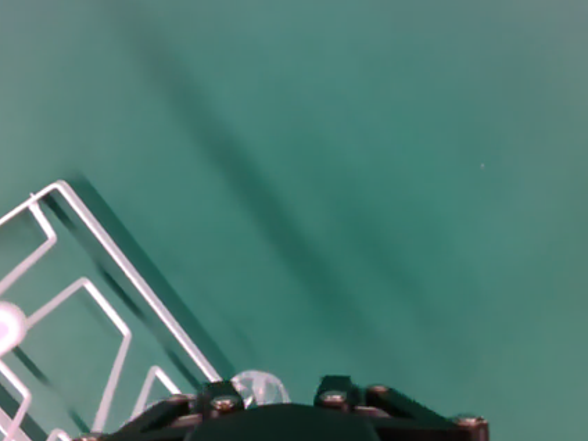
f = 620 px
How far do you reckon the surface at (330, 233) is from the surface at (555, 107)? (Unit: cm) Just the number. 16.5
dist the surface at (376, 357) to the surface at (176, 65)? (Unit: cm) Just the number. 23.2
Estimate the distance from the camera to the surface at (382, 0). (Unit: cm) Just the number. 38.4
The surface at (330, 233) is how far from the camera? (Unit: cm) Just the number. 40.9
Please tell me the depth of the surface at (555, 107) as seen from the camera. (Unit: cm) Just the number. 40.6
